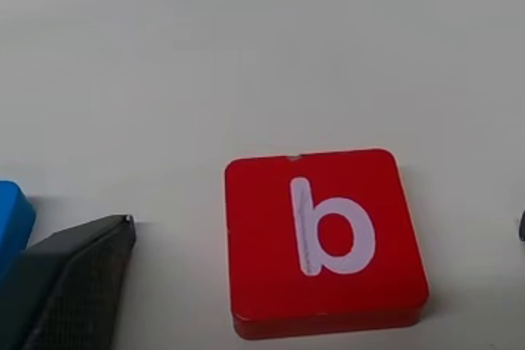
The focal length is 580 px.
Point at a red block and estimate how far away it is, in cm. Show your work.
Pixel: (325, 259)
Edges: (228, 250), (414, 235)
Size in the image = sqrt((414 - 228)^2 + (250 - 235)^2) = 187 px
Actual size ≈ 3.4 cm
Distance = focal length * actual size / size in the image = 580 * 3.4 / 187 = 10.5 cm
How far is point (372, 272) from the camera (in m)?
0.10
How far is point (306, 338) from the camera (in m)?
0.11
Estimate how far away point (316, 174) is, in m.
0.11
